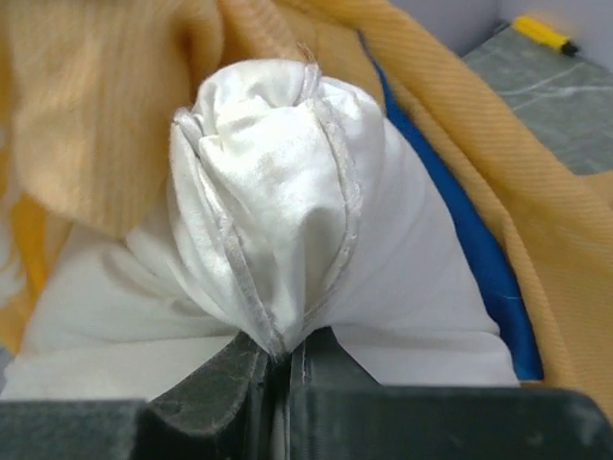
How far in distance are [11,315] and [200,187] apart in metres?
0.09

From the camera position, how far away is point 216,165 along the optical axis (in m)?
0.10

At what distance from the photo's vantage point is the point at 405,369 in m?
0.12

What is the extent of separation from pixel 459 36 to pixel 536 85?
0.13 meters

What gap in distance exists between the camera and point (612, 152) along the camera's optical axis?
1.628 feet

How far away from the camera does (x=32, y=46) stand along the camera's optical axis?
0.10m

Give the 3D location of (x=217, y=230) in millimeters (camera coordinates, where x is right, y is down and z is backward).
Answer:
(-16, 0, -96)

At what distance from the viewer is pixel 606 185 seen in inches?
17.58

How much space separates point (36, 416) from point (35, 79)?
0.281 feet

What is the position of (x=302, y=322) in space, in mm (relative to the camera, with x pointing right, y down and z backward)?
(-1, 18, -100)

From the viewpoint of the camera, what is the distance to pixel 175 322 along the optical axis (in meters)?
0.12

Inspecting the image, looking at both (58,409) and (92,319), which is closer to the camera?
(58,409)

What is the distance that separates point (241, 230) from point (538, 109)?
0.54 metres

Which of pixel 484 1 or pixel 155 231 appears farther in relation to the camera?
pixel 484 1

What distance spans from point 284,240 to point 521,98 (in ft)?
1.83

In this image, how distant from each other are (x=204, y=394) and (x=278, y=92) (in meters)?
0.06

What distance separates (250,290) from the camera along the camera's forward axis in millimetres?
97

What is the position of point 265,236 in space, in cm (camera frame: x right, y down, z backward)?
(-0.8, 0.1, -9.5)

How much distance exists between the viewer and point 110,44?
0.10 meters

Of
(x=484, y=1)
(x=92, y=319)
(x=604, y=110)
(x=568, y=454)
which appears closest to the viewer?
(x=568, y=454)

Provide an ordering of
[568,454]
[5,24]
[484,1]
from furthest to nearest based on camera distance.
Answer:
[484,1] → [5,24] → [568,454]

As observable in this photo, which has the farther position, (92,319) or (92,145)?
(92,319)

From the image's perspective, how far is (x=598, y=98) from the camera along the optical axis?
539 mm
